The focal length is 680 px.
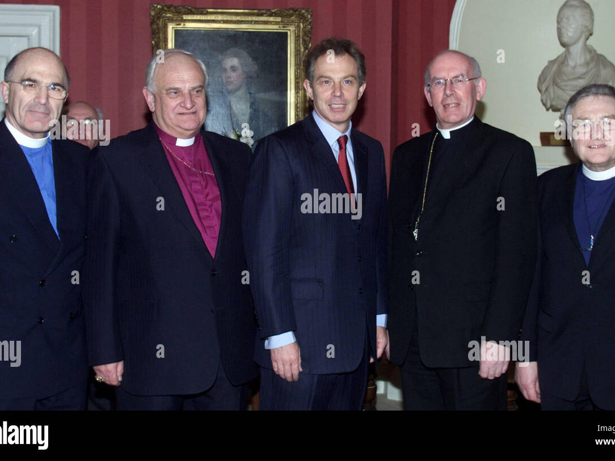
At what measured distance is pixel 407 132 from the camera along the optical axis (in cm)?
500

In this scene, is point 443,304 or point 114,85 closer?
point 443,304

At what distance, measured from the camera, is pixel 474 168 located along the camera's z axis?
2.52m

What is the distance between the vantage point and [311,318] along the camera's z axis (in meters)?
2.40

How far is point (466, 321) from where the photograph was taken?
8.08 ft

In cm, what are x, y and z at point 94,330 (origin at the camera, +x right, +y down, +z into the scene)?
(-75, 36, 242)

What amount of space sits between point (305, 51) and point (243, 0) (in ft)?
1.89

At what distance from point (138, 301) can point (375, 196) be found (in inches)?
38.4

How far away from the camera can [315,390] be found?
241 centimetres

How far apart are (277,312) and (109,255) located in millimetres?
632

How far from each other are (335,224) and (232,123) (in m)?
2.63

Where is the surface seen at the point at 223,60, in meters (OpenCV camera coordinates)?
(-0.60, -1.20, 4.82)

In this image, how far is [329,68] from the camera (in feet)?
8.20

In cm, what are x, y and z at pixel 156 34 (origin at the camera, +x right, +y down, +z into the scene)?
(-105, -138, 479)

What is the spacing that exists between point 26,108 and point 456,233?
1.61 metres

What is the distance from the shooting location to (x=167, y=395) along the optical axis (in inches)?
96.0

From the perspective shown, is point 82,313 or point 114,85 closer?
point 82,313

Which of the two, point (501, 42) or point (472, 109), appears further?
point (501, 42)

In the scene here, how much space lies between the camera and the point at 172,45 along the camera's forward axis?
15.8 ft

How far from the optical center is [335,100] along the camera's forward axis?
8.20 ft

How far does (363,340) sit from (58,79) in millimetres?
1463
